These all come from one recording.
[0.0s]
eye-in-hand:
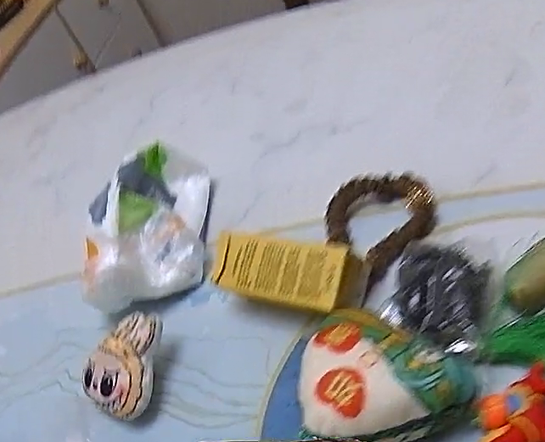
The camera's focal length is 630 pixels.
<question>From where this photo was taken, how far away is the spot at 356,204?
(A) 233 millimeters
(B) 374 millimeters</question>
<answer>B</answer>
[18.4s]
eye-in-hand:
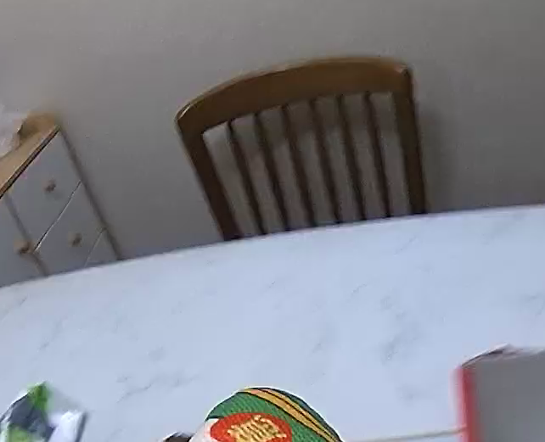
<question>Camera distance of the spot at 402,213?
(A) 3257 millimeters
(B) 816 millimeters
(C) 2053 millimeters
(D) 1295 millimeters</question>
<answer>D</answer>
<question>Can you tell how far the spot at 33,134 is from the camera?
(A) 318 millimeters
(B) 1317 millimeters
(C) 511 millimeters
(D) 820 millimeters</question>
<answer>B</answer>
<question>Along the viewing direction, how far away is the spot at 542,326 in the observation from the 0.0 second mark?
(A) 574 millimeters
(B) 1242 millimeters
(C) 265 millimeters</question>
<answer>C</answer>
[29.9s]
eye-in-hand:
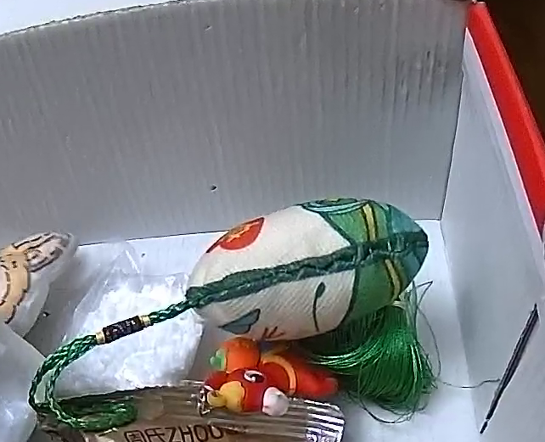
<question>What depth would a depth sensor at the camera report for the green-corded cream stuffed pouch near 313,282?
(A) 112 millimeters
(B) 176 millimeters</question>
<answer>B</answer>
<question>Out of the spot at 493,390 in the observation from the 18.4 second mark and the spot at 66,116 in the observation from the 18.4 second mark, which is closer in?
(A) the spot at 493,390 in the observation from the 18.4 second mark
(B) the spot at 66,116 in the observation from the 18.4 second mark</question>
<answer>A</answer>
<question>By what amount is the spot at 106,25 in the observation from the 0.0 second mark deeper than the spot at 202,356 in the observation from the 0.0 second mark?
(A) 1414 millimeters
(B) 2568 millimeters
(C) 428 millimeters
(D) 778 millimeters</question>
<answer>D</answer>
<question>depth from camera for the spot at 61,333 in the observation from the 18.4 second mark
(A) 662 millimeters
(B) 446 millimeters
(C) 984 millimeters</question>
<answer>A</answer>
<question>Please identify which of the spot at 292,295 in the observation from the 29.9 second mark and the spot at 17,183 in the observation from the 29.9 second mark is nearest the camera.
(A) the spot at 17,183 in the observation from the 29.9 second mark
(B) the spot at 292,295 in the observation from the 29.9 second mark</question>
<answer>B</answer>
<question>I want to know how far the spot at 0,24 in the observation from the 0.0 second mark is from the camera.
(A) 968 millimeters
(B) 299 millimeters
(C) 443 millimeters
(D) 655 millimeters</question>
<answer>A</answer>
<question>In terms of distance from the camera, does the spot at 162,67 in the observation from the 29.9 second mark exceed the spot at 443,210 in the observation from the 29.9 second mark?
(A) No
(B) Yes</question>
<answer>A</answer>
